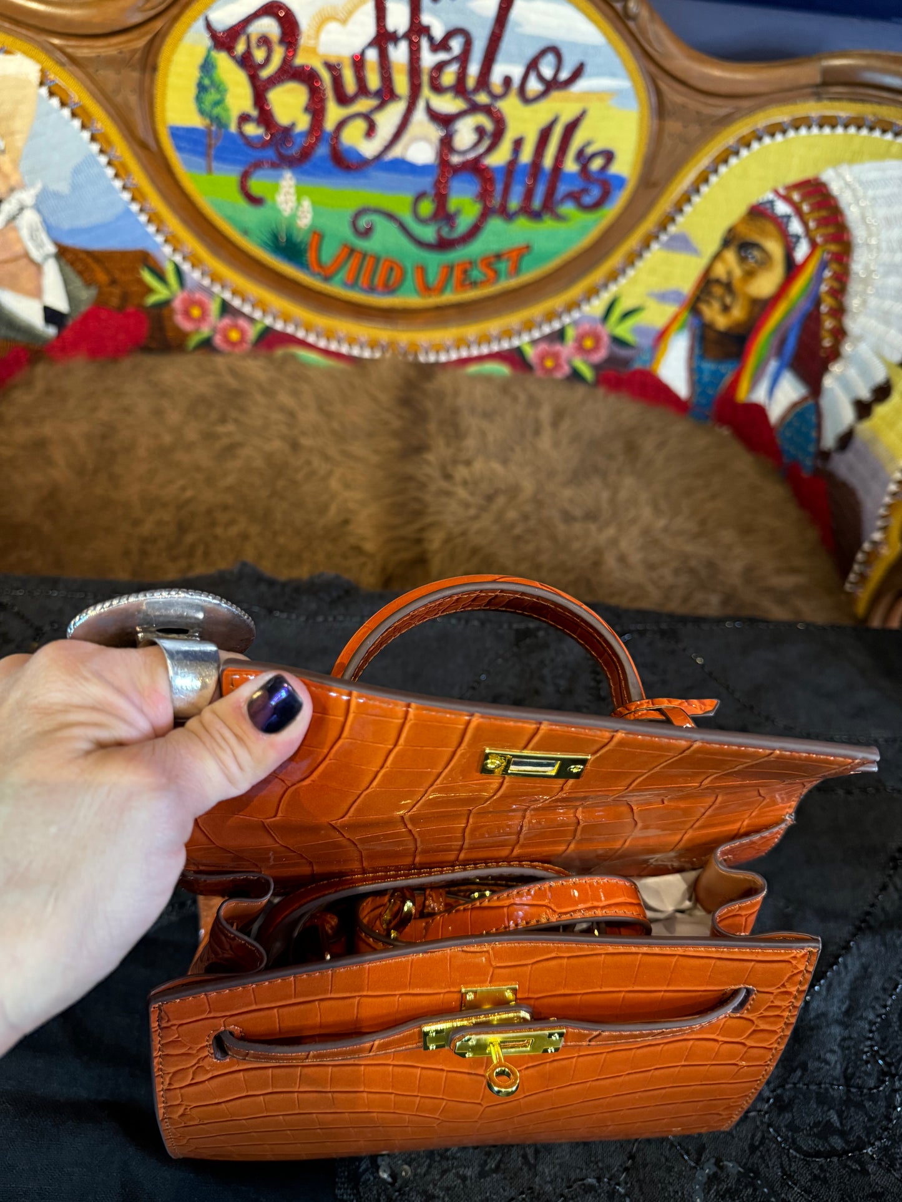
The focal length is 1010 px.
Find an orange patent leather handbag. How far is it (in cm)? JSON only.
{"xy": [481, 919], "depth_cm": 30.5}
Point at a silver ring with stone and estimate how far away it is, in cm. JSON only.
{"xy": [175, 637], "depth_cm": 26.0}
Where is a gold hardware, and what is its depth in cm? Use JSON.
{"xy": [532, 763], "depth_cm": 27.8}
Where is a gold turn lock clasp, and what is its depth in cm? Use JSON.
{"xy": [507, 1048], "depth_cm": 29.4}
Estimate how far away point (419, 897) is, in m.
0.32
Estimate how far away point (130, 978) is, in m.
0.37
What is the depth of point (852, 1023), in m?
0.36
